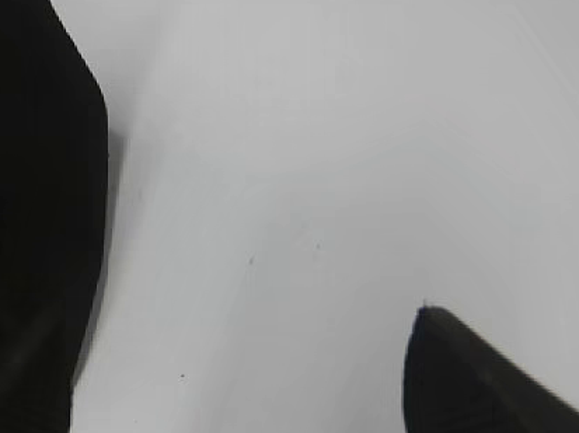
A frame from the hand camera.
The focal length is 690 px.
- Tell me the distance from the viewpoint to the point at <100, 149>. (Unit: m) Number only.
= 0.330
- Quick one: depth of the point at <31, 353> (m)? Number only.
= 0.098
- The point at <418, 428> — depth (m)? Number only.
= 0.117
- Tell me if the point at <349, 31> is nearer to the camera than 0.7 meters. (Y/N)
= Y
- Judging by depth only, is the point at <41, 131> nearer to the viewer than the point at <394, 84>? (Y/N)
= Y
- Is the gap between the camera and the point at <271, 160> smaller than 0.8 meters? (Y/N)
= Y
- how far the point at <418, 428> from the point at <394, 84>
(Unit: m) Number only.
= 0.298
